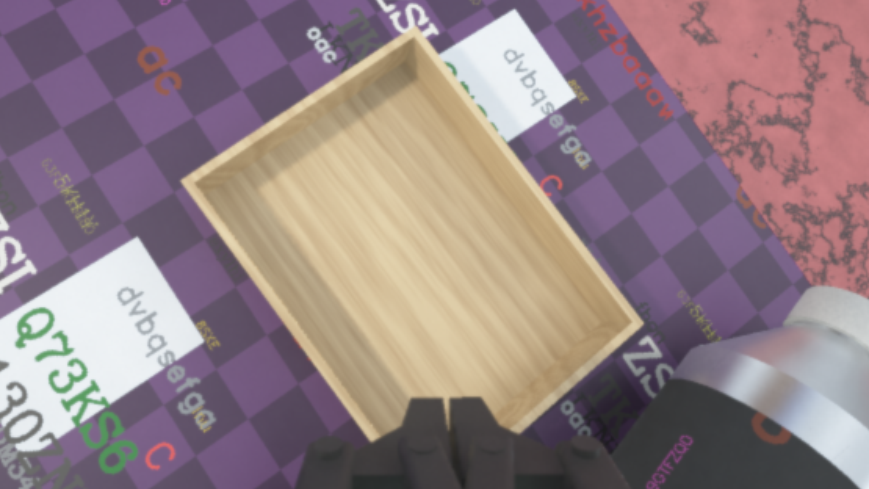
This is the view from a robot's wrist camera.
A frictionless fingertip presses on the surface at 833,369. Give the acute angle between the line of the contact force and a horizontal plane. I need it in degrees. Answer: 46
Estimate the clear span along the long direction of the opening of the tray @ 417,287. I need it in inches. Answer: 4.5
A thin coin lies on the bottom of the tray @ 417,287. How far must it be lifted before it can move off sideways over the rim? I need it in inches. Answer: 0.8
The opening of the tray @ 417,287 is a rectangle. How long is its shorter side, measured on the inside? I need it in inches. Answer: 3.3
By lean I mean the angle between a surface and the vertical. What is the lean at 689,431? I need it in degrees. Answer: 24
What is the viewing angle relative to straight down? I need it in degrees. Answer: 13
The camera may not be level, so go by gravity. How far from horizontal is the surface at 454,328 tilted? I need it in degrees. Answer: 0
